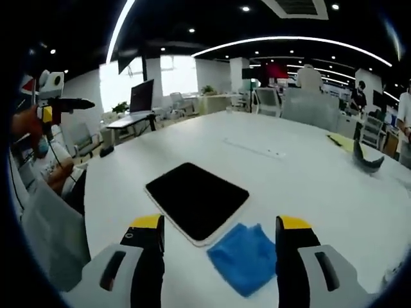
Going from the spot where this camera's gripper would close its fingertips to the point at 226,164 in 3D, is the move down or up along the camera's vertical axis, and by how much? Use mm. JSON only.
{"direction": "up", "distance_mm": 37}

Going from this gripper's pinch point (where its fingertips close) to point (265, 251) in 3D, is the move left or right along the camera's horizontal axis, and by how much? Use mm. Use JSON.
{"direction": "right", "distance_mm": 62}

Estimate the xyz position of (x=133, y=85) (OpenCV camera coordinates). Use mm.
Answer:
(-2656, -2364, 3376)

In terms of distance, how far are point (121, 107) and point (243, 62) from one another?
17.840 feet

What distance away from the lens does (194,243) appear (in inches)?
7.51

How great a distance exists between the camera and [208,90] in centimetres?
405.4

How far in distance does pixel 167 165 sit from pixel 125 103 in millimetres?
2816

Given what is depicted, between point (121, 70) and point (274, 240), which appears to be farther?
point (121, 70)

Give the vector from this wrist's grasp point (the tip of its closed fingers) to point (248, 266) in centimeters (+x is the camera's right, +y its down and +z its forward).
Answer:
(3.5, 9.6, 1.1)

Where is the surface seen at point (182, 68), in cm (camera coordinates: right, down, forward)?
(-130.4, -359.6, 446.0)

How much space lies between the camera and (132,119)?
2.460 ft

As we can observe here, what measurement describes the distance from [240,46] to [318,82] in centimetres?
424.6

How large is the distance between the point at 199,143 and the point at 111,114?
2.535 meters

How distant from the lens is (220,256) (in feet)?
0.529

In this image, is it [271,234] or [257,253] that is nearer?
[257,253]

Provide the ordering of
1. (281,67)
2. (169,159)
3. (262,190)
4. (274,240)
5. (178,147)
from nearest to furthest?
(274,240) < (262,190) < (169,159) < (178,147) < (281,67)

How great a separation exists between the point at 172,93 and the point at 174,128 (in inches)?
144.05

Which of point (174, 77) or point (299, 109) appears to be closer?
point (299, 109)

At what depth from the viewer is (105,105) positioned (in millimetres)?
2901

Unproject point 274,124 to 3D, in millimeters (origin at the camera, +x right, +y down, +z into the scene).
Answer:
(382, -213, 778)

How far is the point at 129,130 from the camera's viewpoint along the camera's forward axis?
3.201 metres

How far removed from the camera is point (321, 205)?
0.222 meters

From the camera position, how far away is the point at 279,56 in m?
4.204

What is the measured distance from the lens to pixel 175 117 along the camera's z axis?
420.3cm

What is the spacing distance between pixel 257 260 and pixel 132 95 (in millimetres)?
1224

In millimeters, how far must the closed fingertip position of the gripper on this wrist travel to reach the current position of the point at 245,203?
151

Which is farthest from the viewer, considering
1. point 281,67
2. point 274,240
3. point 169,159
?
point 281,67
